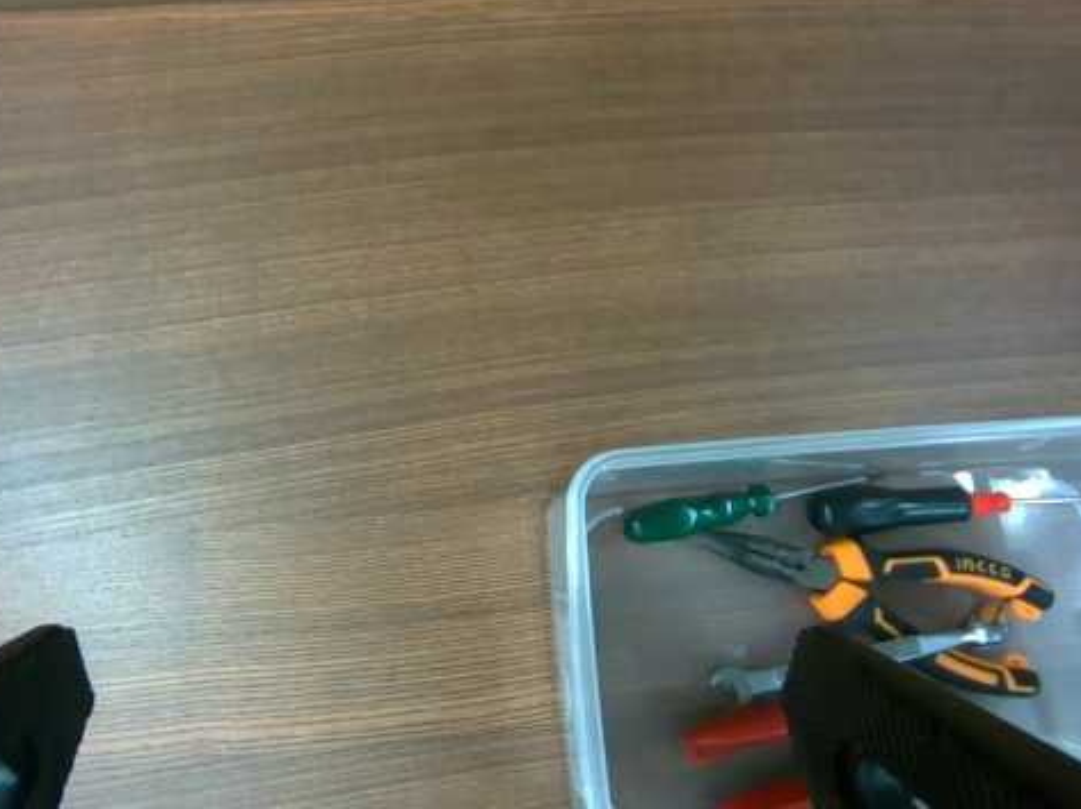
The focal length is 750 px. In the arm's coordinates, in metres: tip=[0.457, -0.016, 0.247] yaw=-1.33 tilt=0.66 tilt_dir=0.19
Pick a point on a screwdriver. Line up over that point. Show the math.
Screwdriver: pixel (855, 510)
Spot straight below the gripper: (416, 585)
Offset right in the image ≈ 0.204 m
Offset up in the image ≈ 0.037 m
Image right, in the arm's axes = (cos(yaw), sin(yaw)) = (cos(-1.33), sin(-1.33)) = (0.238, -0.971)
Image up, in the arm's axes = (-sin(yaw), cos(yaw)) = (0.971, 0.238)
Move = offset right × image right + offset up × image up = 0.204 × (0.238, -0.971) + 0.037 × (0.971, 0.238) = (0.084, -0.189) m
Target = tip + move = (0.457, -0.016) + (0.084, -0.189) = (0.541, -0.205) m
Distance to move = √(0.084² + (-0.189)²) = 0.207 m
Already lined up (within 0.02 m)? 0.207 ≥ 0.02, so no
